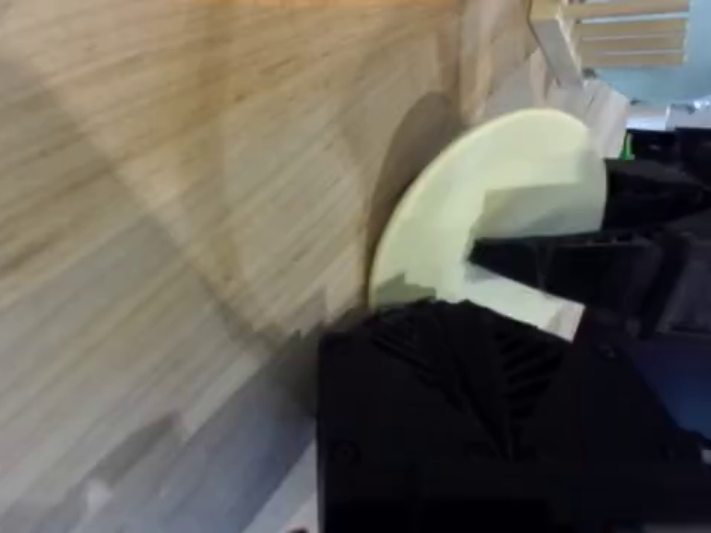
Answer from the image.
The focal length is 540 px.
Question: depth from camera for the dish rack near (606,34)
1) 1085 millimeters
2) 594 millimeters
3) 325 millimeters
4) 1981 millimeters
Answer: 3

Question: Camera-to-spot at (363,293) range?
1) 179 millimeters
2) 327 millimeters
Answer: 1

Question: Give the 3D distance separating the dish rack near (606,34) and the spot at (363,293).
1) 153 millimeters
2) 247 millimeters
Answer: 2

